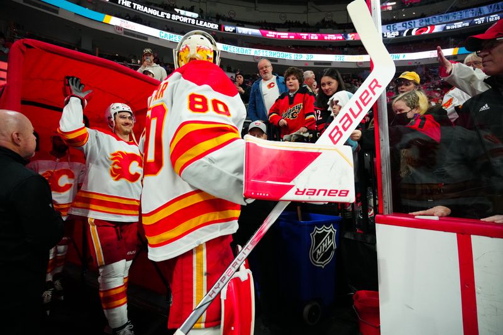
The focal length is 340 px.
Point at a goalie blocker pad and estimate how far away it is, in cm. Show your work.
Position in the image: (297, 171)
Opposite edges: (244, 166), (354, 178)
Size in the image = sqrt((354 - 244)**2 + (178 - 166)**2) = 111 px
Physical size ~ 36.8 cm
Distance from the camera = focal length * physical size / size in the image = 340 * 36.8 / 111 = 112.7 cm
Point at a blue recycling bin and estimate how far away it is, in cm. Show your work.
Position in the image: (307, 262)
Opposite edges: (307, 213), (307, 322)
Size in the image = 322 - 213 = 109 px
Physical size ~ 83.4 cm
Distance from the camera = focal length * physical size / size in the image = 340 * 83.4 / 109 = 260.1 cm
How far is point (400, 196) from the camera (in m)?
1.645
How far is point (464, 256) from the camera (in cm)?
132.3
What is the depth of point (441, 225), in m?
1.387
